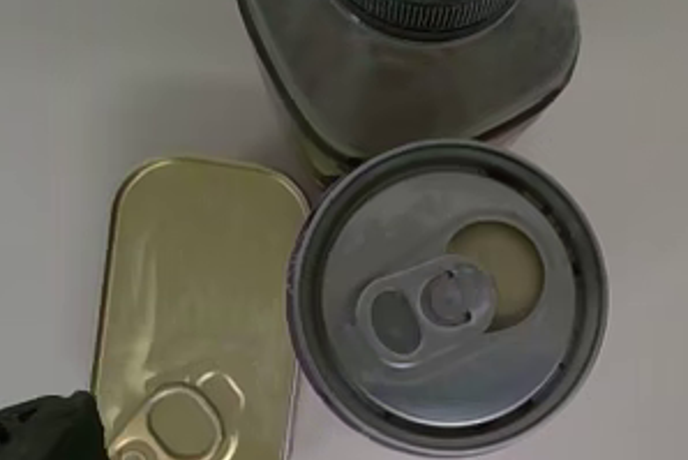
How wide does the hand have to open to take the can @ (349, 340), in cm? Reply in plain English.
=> From the image, the width of the can @ (349, 340) is estimated at 5.5 cm.
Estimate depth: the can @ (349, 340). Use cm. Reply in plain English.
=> Relative to the camera, the can @ (349, 340) sits at a depth of 15.6 cm.
